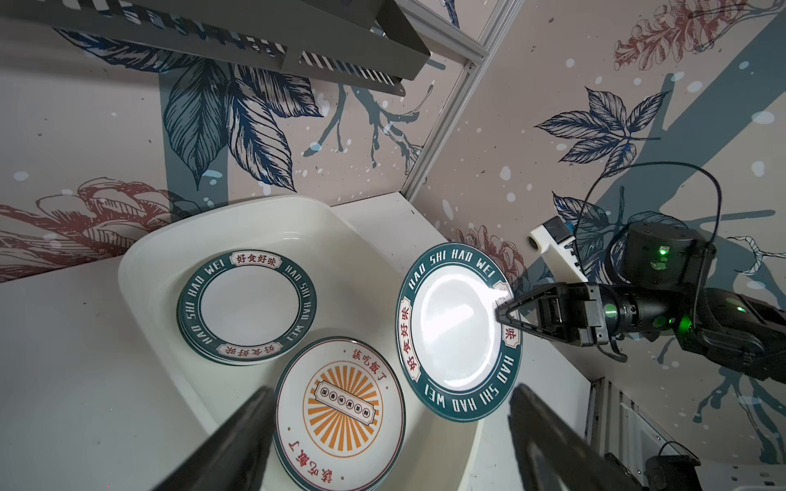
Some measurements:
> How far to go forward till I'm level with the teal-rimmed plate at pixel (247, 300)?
About 0.276 m along the axis.
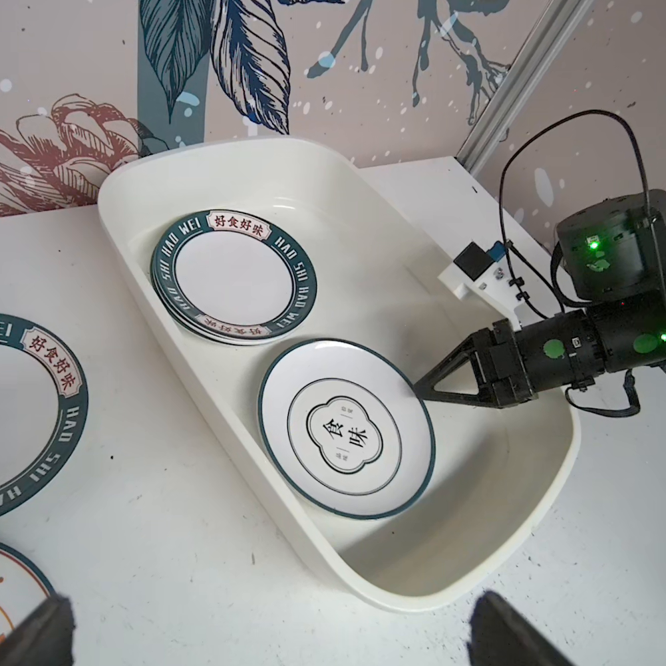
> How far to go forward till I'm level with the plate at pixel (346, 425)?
About 0.310 m along the axis.
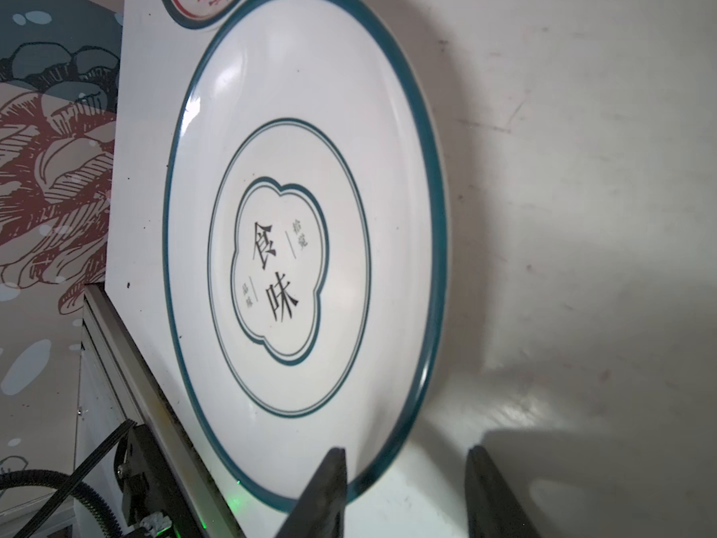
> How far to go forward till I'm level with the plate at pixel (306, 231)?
About 0.063 m along the axis.
